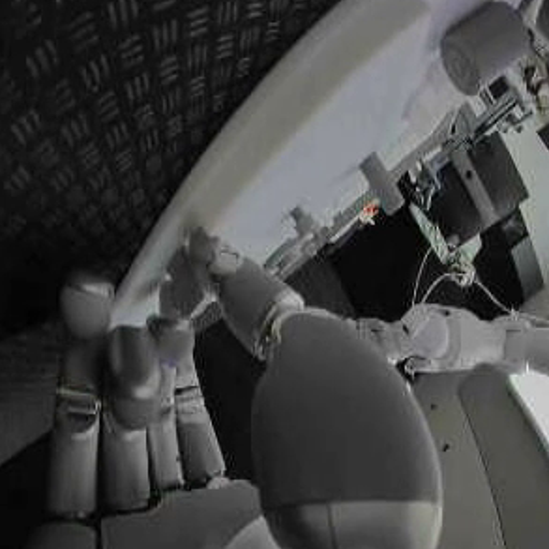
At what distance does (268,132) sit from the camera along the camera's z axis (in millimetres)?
83

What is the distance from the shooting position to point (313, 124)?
0.275ft

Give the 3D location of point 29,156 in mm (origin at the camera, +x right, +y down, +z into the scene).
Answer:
(-52, -25, 38)

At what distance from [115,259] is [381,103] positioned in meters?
0.138

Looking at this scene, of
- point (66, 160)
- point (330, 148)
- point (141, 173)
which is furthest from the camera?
point (330, 148)

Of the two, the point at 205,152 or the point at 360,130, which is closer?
the point at 205,152

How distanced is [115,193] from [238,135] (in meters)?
0.044

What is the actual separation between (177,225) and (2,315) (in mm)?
75

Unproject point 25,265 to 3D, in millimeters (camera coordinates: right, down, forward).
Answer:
(-75, -7, 54)

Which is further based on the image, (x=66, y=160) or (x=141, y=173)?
(x=141, y=173)

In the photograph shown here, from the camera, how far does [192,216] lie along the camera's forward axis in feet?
0.335

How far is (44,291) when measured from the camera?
0.068 metres

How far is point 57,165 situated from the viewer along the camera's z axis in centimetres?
4.6

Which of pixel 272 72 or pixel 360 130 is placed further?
pixel 360 130

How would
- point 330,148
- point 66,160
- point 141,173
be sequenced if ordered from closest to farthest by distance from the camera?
point 66,160 < point 141,173 < point 330,148

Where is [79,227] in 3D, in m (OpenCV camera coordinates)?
(-0.061, -0.015, 0.066)

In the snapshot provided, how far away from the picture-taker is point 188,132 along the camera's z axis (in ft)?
0.251

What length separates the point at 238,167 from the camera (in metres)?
0.088

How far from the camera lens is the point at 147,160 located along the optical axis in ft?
0.233

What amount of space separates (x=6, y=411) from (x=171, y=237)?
0.141 meters

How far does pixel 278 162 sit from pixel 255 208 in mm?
25

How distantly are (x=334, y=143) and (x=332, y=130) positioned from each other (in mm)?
14

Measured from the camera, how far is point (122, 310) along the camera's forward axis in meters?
0.121
